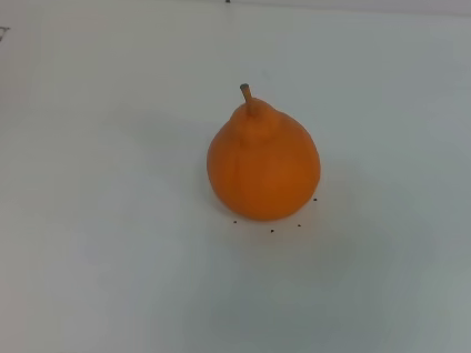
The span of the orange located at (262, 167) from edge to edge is 8 centimetres.
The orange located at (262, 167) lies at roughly 46 centimetres from the camera.
